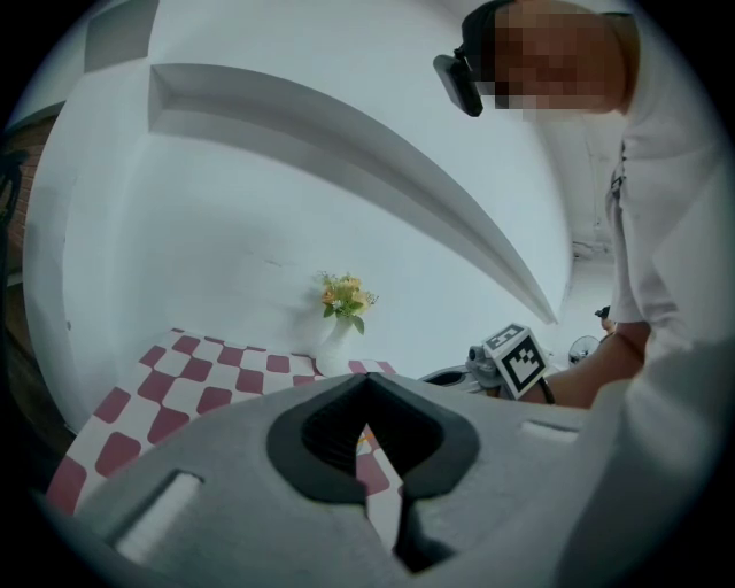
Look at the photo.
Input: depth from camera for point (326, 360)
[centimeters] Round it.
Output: About 49cm
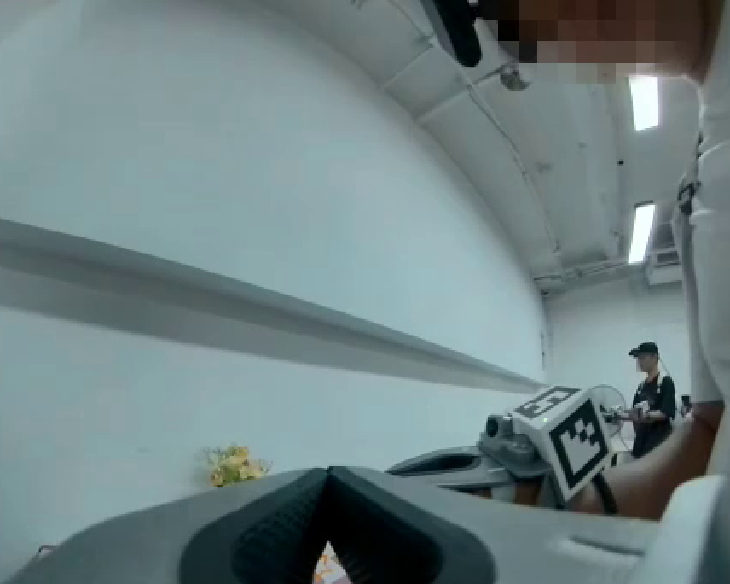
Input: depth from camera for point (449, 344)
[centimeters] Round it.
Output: About 123cm
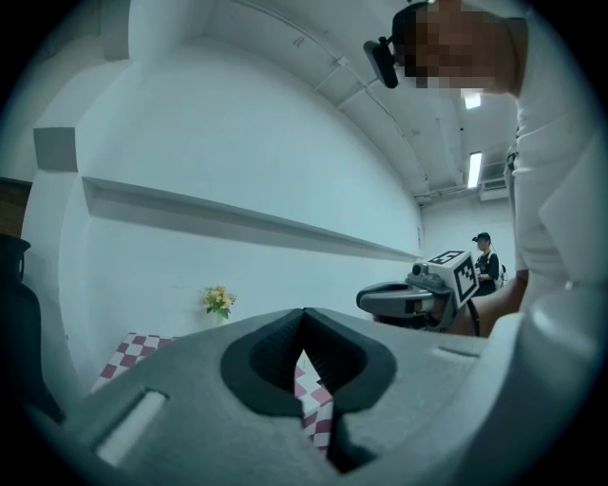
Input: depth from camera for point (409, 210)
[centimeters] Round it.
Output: About 273cm
